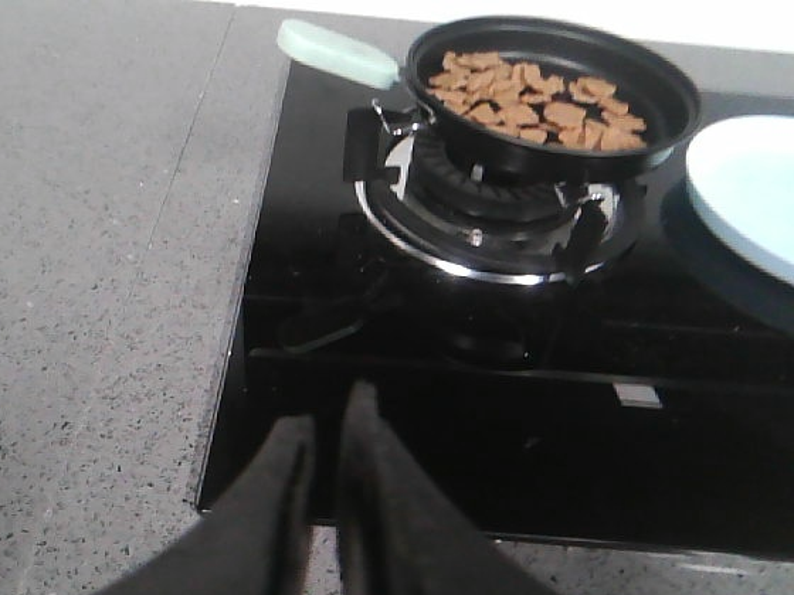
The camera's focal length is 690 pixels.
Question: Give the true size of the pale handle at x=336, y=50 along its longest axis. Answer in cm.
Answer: 6.5 centimetres

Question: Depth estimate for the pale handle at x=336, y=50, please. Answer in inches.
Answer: 13.6 inches

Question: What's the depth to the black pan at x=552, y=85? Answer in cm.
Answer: 42.7 centimetres

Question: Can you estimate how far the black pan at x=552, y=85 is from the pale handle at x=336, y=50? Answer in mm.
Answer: 155 millimetres

